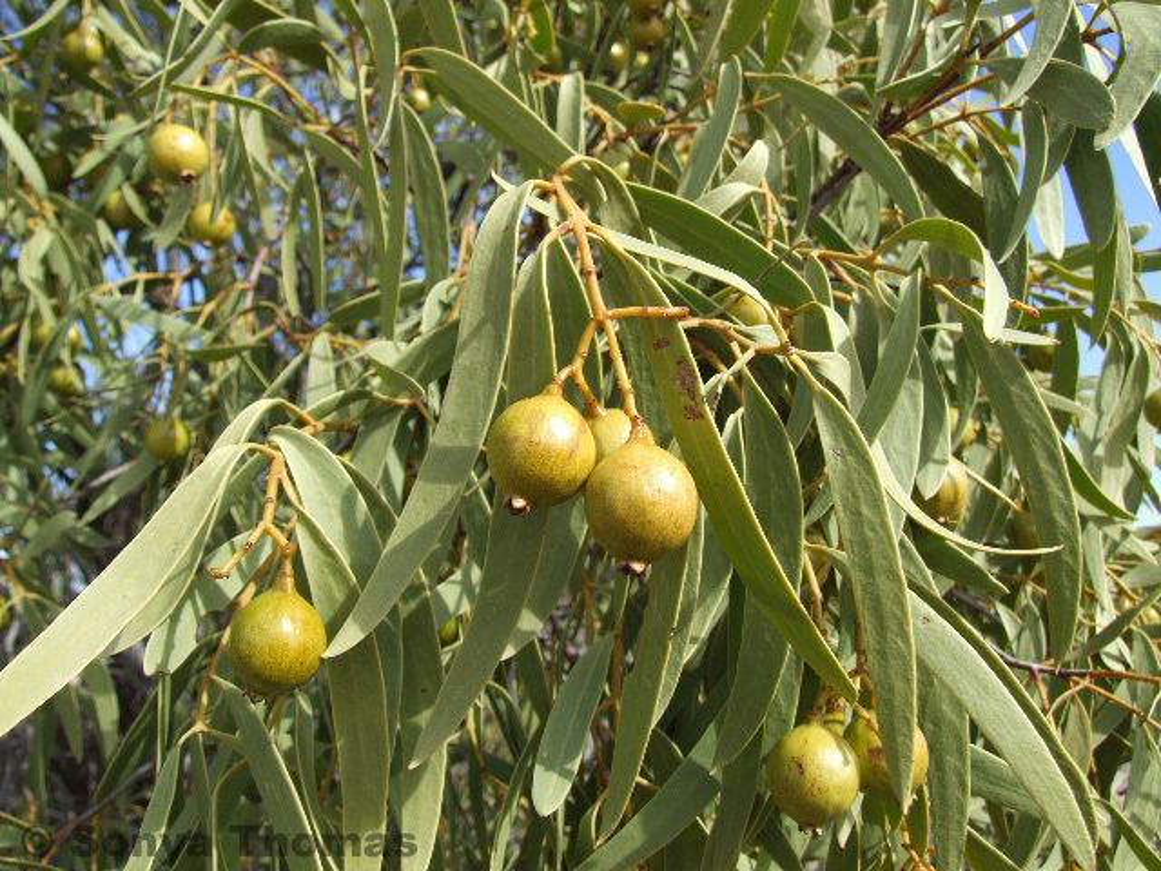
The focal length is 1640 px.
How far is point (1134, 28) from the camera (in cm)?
35.8
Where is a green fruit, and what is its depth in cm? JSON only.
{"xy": [641, 503], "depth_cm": 28.5}
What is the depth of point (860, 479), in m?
0.298
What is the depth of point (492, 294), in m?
0.300
